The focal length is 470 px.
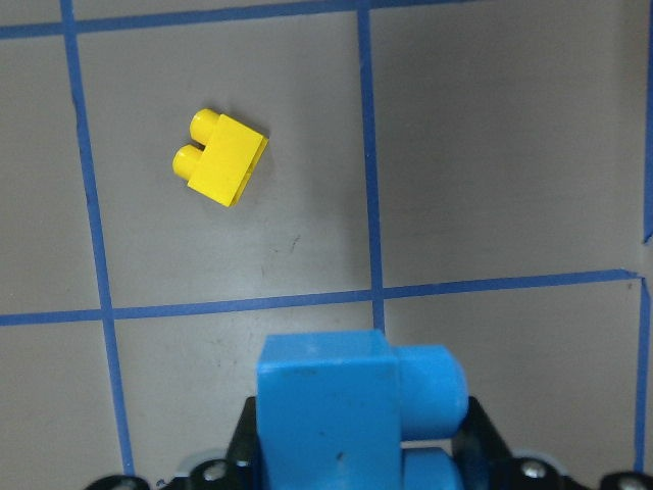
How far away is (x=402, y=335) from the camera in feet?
1.399

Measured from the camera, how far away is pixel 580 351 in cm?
43.1

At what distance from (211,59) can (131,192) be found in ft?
0.427

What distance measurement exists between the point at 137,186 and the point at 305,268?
0.524ft

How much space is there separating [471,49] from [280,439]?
36.6cm

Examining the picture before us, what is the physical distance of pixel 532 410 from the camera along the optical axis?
439 mm

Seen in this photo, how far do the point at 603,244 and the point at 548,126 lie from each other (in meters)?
0.116

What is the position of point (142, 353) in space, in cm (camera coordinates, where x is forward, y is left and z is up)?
(42.6, 16.8, -9.6)

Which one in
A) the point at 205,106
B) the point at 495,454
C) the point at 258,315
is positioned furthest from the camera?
the point at 258,315

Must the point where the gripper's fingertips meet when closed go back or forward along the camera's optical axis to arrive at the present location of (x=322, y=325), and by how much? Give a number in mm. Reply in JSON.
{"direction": "forward", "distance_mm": 264}

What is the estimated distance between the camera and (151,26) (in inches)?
15.09

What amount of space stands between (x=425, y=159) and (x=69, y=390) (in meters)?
0.380

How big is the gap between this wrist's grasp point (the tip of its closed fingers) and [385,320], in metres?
0.267

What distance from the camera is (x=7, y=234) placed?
408 mm

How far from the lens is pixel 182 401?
433 millimetres

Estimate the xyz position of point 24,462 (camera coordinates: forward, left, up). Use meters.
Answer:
(0.441, 0.285, -0.203)

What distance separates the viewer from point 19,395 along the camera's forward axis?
43.1 cm

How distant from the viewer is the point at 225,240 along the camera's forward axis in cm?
41.1

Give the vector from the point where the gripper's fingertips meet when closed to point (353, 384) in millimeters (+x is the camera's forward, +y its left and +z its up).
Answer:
(-39, 6, 22)

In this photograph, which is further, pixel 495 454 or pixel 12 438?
pixel 12 438

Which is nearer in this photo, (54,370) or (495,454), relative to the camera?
(495,454)

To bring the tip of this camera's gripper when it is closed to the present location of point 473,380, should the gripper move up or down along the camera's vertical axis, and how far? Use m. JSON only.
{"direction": "down", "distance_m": 0.065}

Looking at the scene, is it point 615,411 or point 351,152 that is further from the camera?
point 615,411

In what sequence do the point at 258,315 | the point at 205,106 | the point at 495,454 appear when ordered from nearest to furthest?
the point at 495,454, the point at 205,106, the point at 258,315

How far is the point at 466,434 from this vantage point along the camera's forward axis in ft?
0.451

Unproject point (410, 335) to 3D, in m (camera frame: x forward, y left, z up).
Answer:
(0.426, -0.073, -0.080)

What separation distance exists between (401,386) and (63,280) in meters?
0.382
